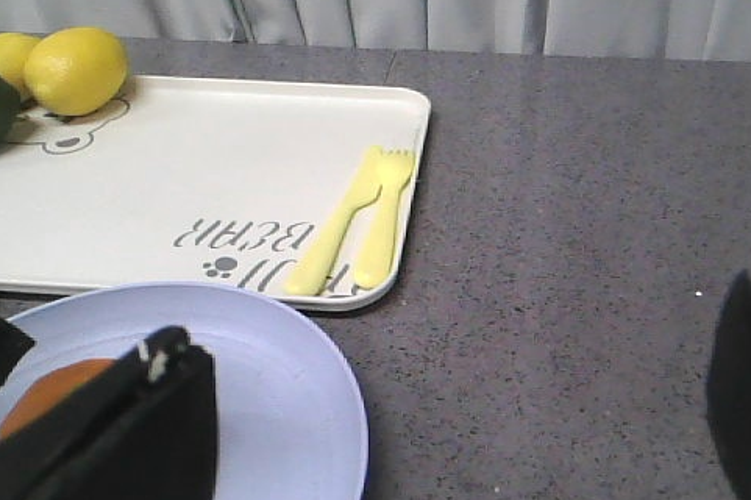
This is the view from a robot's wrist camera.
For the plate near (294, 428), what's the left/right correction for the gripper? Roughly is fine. left 7 cm
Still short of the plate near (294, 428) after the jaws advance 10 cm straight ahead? yes
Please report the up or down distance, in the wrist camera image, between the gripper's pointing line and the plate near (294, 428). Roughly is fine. down 17 cm
